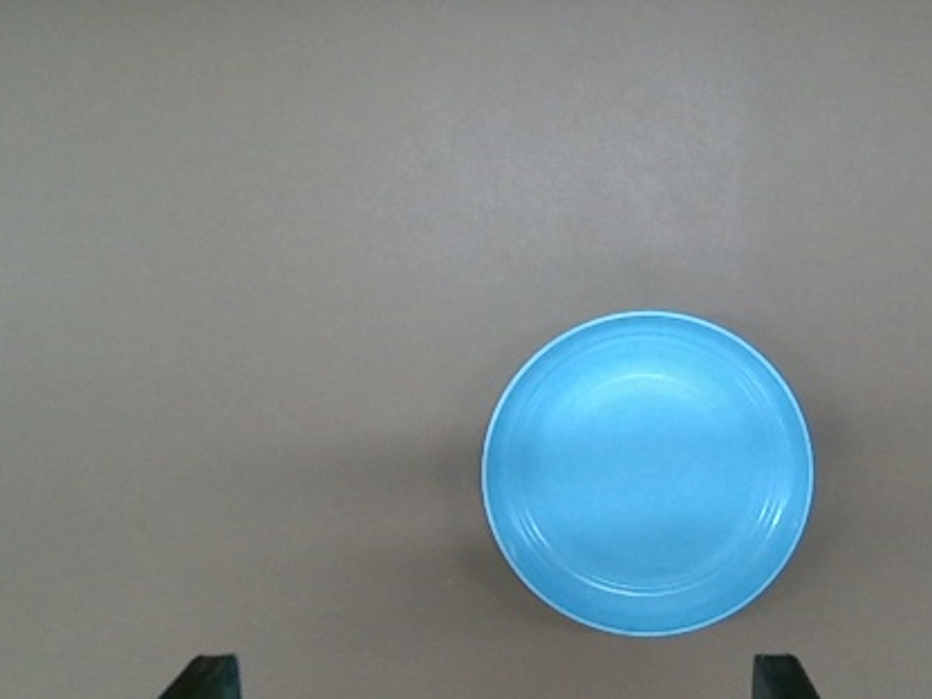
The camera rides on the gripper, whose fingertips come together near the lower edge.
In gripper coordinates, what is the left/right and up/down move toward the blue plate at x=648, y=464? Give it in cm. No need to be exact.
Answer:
7 to the right / 4 down
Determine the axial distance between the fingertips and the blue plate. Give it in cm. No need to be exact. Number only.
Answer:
37
